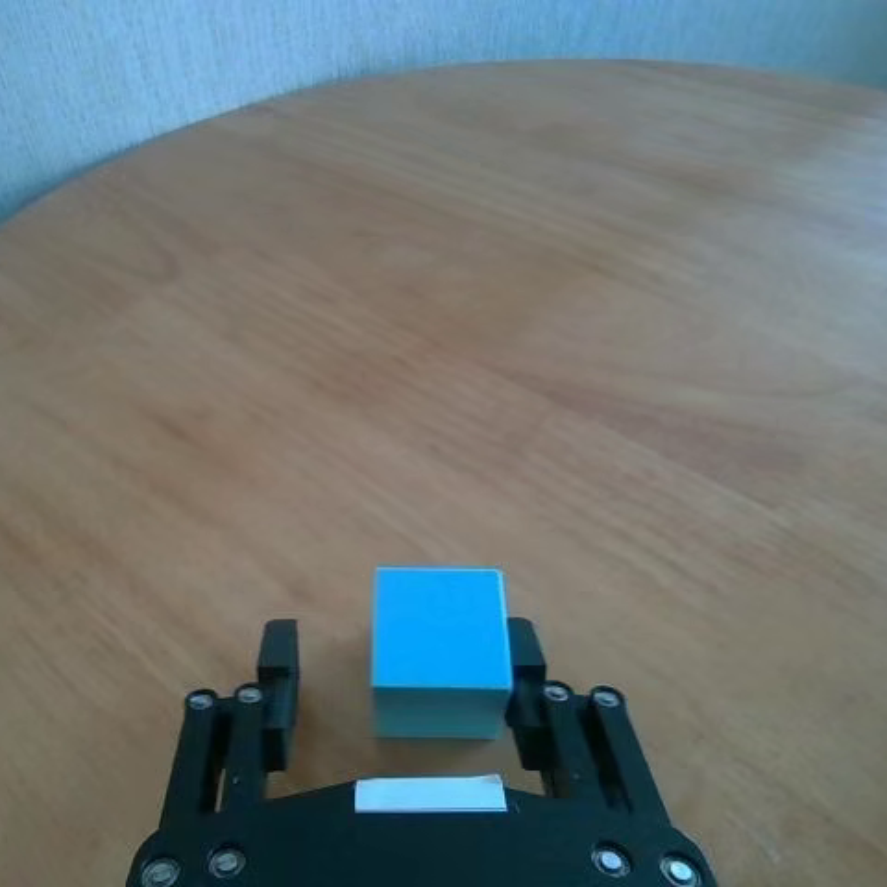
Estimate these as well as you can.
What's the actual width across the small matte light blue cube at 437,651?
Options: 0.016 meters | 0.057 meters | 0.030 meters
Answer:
0.030 meters
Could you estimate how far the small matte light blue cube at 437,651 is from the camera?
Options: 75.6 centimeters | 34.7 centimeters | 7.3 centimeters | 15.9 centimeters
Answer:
15.9 centimeters
